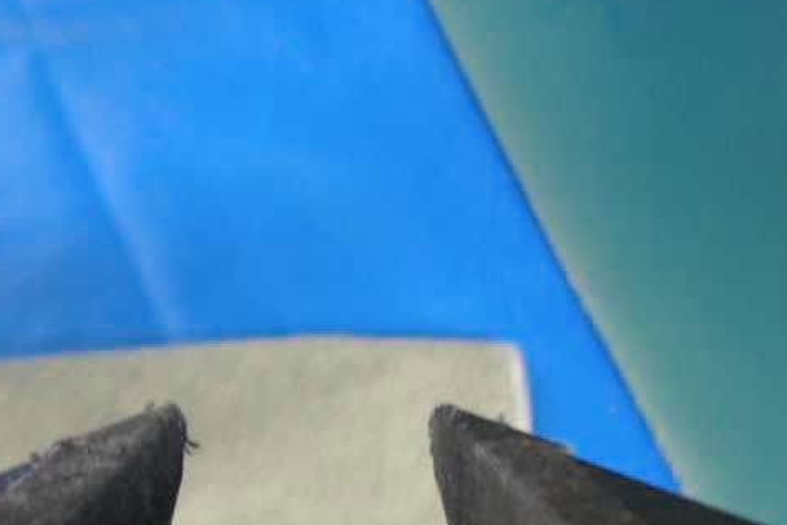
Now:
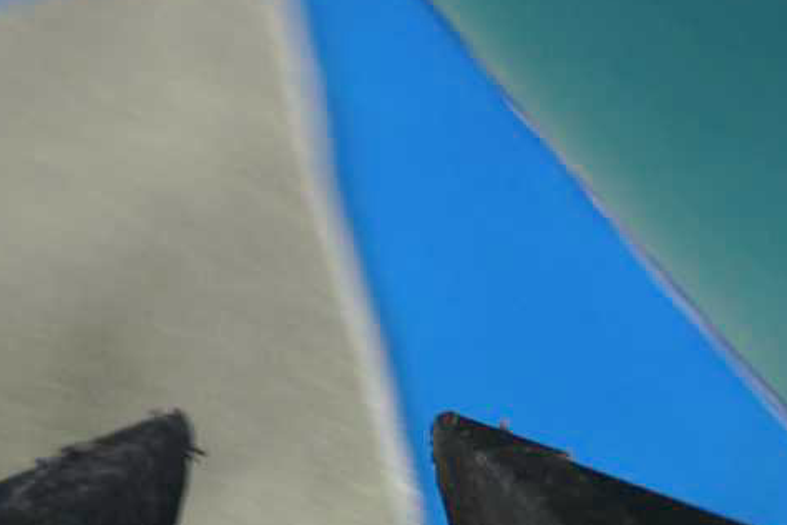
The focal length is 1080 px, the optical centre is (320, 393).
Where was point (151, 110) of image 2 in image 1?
[391, 481]
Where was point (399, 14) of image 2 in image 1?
[624, 434]
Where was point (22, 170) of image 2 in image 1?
[265, 513]
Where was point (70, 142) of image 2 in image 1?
[313, 495]
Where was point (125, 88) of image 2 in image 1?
[372, 455]
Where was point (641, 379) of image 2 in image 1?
out of view
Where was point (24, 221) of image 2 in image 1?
out of view
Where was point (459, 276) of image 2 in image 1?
out of view
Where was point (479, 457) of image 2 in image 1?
on the gripper
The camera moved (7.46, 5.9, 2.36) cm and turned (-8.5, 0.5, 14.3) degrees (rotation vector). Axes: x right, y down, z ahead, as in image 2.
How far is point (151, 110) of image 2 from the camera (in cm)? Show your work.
Same point in image 1: (391, 481)
Lens distortion: small
Corrected for the turn = (391, 481) rotated by (8.5, -0.5, -14.3) degrees = (381, 303)
Disparity in x = 381 - 151 = 230 px
Pixels from centre = 381 - 320 = 61 px
Depth = (focal length * move right - pixels from centre * move ahead) / disparity = (1080 * 7.46 - 61 * 2.36) / 230 = (8056.8 - 143.96) / 230 = 7912.84 / 230 = 34.4 cm
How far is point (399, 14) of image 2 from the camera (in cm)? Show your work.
Same point in image 1: (624, 434)
Lens distortion: small
Corrected for the turn = (624, 434) rotated by (8.5, -0.5, -14.3) degrees = (598, 199)
Disparity in x = 598 - 399 = 199 px
Pixels from centre = 598 - 320 = 278 px
Depth = (focal length * move right - pixels from centre * move ahead) / disparity = (1080 * 7.46 - 278 * 2.36) / 199 = (8056.8 - 656.08) / 199 = 7400.72 / 199 = 37.2 cm
